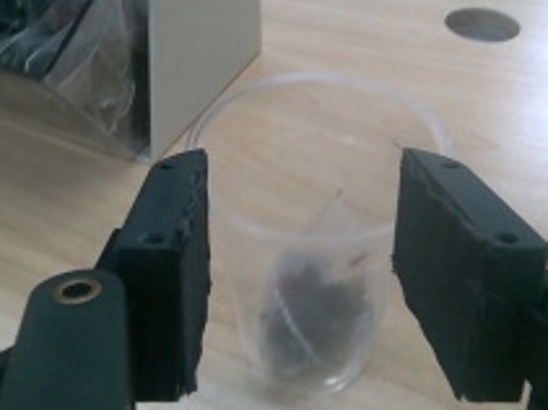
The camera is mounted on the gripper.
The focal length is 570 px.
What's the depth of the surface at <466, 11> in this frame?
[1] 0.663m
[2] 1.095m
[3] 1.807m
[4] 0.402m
[4]

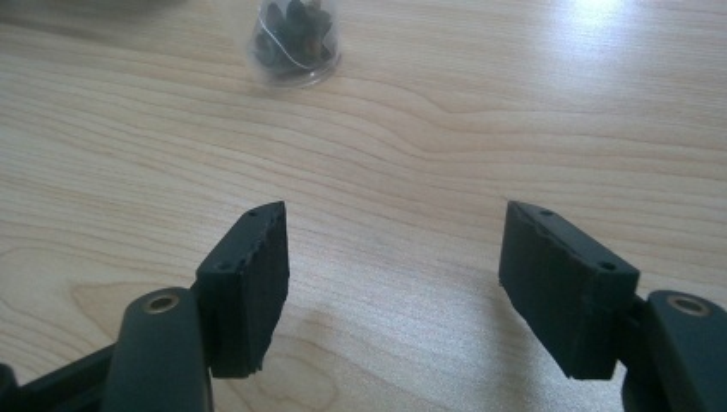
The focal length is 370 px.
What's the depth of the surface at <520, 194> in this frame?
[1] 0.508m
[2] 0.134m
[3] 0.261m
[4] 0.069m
[2]

